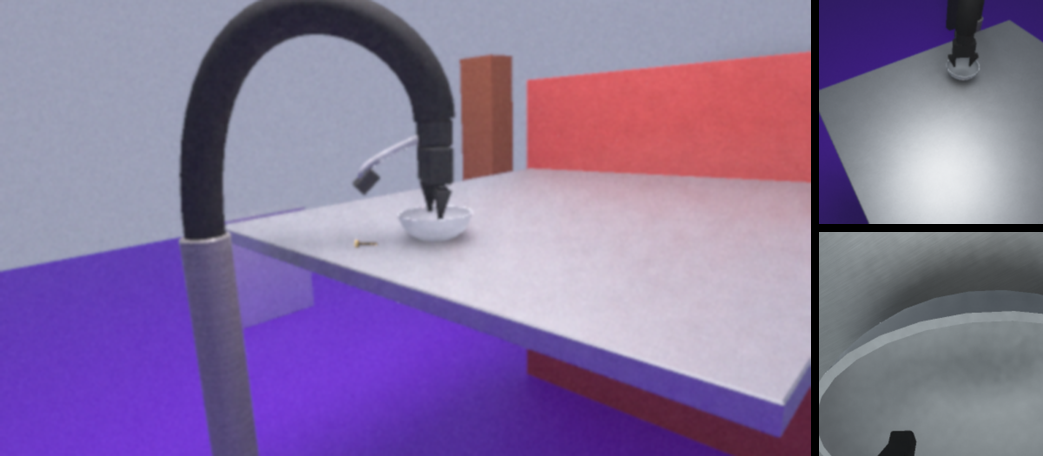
> What depth would a depth sensor at the camera report for the spot at x=864, y=382? Use centimetres. Answer in JSON.
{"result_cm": 13.2}
> Tell me the distance from the viewpoint to the bowl located at x=987, y=394. Use centimetres. Answer in JSON.
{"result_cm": 16.1}
> Camera-to-spot at x=1009, y=407 range? Use centimetres. Answer in JSON.
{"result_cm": 16.5}
> Is the spot at x=1020, y=432 more in the foreground than the spot at x=850, y=405? Answer in JSON.
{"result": false}
> Camera-to-spot at x=868, y=380 range? Use centimetres. Answer in JSON.
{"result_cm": 13.4}
